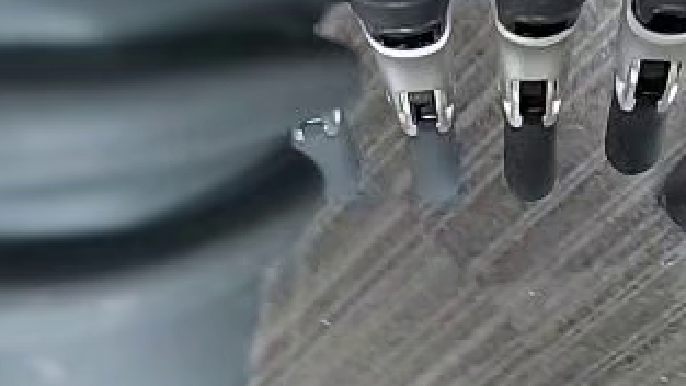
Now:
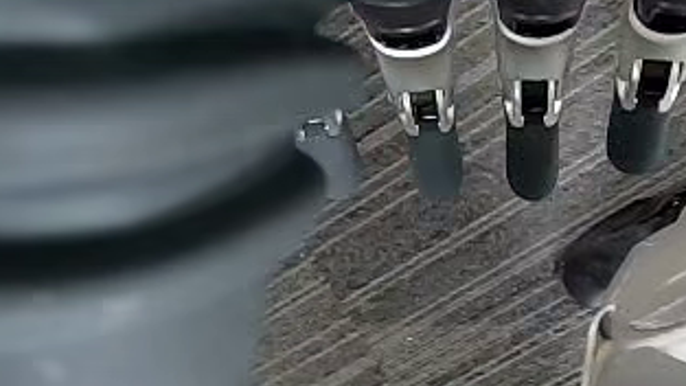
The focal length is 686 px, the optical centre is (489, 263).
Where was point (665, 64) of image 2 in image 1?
on the gripper
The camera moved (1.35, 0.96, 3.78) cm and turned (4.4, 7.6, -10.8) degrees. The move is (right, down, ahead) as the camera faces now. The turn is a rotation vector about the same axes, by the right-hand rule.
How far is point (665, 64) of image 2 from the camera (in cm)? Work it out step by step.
Same point in image 1: it moves with the camera, so can't triangulate
Estimated depth: about 18.6 cm
